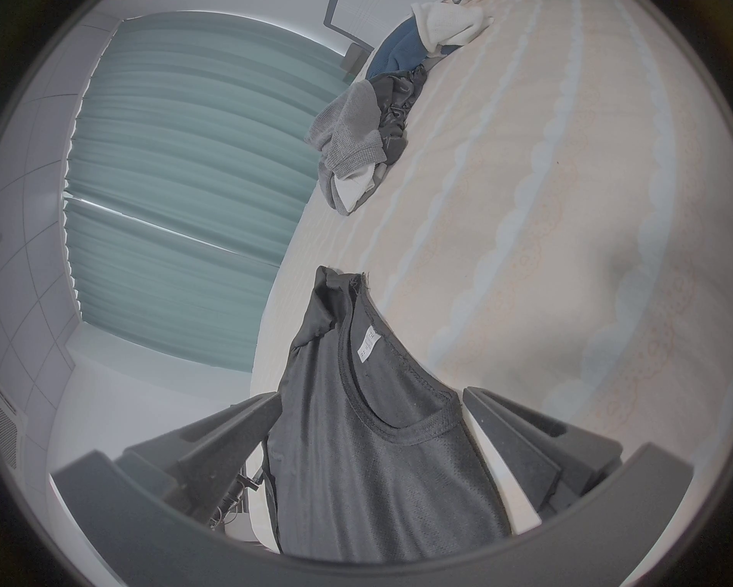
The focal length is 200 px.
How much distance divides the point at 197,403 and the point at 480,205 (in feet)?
9.48

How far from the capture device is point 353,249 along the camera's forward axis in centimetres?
28.3

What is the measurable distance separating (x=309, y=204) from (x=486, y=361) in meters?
1.08

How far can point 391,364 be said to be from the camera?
0.15 meters

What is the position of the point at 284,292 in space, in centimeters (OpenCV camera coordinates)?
(-31.6, -0.2, 73.6)

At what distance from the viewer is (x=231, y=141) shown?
98.9 centimetres

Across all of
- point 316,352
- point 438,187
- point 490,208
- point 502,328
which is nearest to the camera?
point 502,328

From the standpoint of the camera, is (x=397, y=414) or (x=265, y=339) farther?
(x=265, y=339)

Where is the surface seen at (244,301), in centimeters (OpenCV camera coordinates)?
(-117.2, 7.5, 173.4)

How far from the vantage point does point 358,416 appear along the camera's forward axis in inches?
6.42

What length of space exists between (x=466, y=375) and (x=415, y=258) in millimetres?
102

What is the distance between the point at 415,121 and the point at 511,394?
350 millimetres

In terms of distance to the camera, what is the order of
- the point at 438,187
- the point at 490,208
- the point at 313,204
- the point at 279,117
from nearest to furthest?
1. the point at 490,208
2. the point at 438,187
3. the point at 313,204
4. the point at 279,117

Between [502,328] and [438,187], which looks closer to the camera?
[502,328]

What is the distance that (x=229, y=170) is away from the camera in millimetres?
1099

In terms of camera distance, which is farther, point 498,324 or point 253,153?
point 253,153

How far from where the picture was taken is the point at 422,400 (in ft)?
0.40

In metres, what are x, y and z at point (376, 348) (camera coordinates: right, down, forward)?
(0.009, 0.049, 0.176)

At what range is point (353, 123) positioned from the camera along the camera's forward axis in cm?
23.9

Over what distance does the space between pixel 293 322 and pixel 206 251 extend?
1.50 m

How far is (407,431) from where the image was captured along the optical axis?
0.12m

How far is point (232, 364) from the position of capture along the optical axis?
2.15 meters

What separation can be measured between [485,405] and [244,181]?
1683 millimetres
